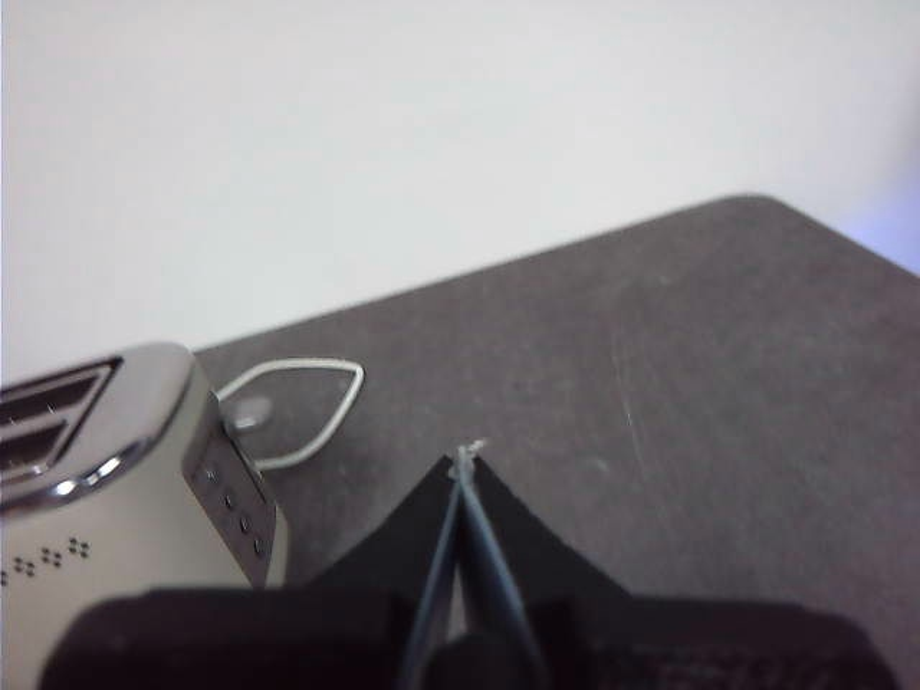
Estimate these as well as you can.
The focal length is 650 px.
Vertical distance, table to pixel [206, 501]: 12 centimetres
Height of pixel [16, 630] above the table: 11 centimetres
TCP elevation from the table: 25 centimetres
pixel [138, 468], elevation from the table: 17 centimetres
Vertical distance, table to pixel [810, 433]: 0 centimetres
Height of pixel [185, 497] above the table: 14 centimetres
